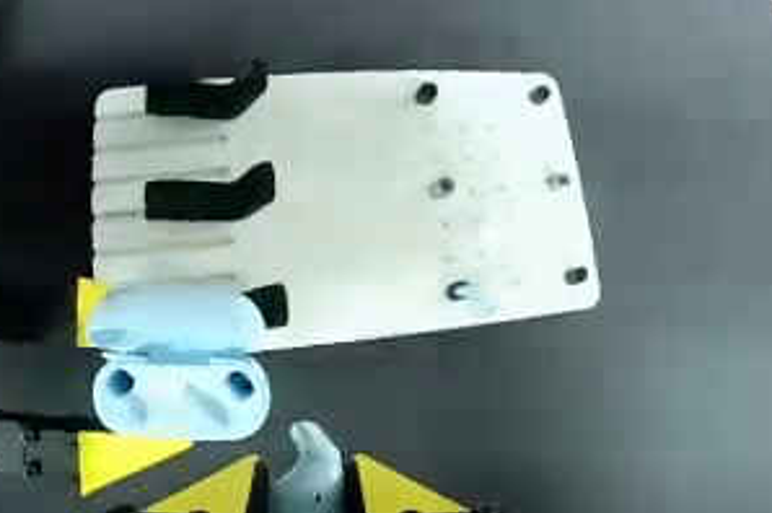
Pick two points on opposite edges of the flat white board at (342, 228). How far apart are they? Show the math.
Actual span ≈ 15.9 cm
Opposite edges: (328, 74), (353, 343)
Span in the image = sqrt((353 - 328)^2 + (343 - 74)^2) = 270 px
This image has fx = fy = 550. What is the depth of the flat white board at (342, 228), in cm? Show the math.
Depth = focal length * actual span / span in the image = 550 * 15.9 / 270 = 32.4 cm
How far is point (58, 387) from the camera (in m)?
0.277
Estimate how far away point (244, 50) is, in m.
0.322
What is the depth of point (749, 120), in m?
0.370
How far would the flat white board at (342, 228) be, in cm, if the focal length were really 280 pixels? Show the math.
Depth = focal length * actual span / span in the image = 280 * 15.9 / 270 = 16.5 cm
